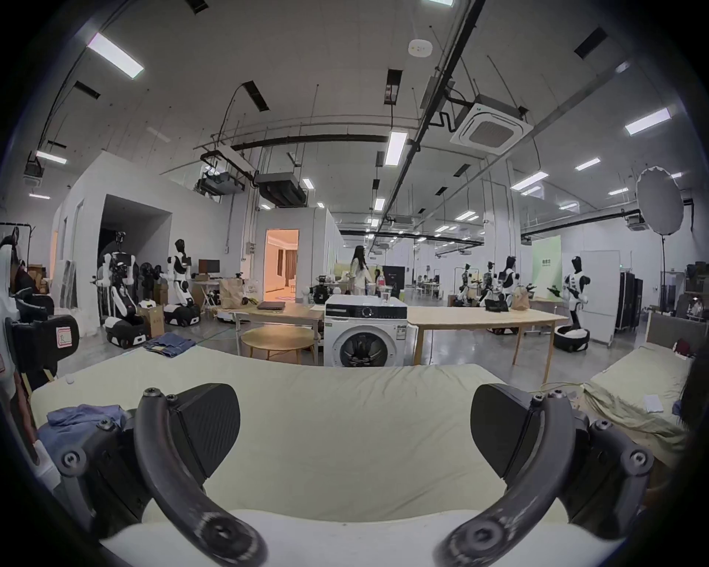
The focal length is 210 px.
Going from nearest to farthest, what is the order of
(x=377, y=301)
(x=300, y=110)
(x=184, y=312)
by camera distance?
(x=377, y=301), (x=184, y=312), (x=300, y=110)

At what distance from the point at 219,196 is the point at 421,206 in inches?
308.83

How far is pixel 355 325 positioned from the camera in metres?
1.426

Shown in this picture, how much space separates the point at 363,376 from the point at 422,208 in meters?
8.897

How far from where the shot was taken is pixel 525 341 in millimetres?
2847

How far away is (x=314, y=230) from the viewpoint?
6.327 metres

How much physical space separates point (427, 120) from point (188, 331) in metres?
5.256

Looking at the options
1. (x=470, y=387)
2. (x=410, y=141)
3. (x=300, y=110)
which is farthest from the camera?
(x=300, y=110)

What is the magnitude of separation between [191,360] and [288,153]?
7.445 metres

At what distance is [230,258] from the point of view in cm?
555.3

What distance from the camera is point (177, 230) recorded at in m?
3.762

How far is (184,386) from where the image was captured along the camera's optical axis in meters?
0.592

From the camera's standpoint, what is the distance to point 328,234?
6787 mm

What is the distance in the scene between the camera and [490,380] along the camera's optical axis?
0.809 meters

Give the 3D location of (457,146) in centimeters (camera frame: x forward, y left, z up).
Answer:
(505.7, -315.9, 422.9)

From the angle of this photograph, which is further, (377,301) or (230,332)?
(230,332)

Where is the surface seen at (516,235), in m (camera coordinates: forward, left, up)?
(5.223, -5.074, 1.525)

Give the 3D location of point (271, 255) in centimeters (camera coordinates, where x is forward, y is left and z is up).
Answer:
(680.8, 284.6, 95.5)

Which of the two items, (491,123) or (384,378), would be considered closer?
(384,378)

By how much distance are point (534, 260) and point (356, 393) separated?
5448mm

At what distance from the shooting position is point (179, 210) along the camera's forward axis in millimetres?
3710

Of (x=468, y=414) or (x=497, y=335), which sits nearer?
(x=468, y=414)

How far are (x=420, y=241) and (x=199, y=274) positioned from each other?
24.957 feet
